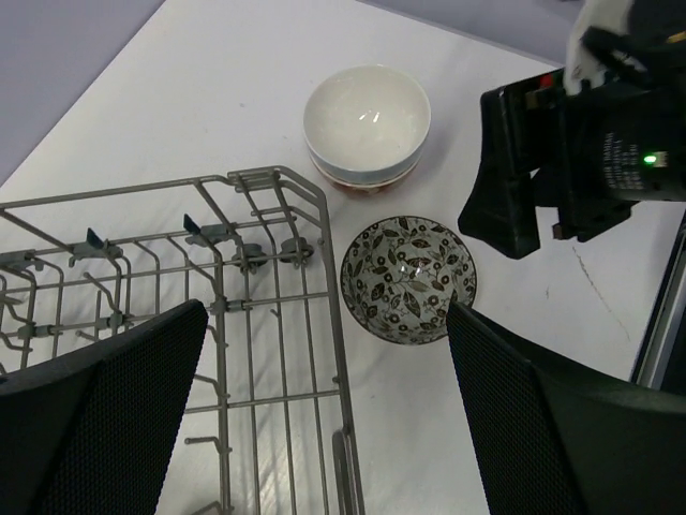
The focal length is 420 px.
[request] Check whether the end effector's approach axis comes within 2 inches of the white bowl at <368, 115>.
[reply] no
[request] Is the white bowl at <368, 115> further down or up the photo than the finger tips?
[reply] up
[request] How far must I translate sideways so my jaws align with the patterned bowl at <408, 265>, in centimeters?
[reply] 7.0 right
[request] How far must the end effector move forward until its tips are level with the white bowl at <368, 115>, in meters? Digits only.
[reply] 0.317
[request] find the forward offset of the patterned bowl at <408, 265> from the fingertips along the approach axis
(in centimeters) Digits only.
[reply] 17.7
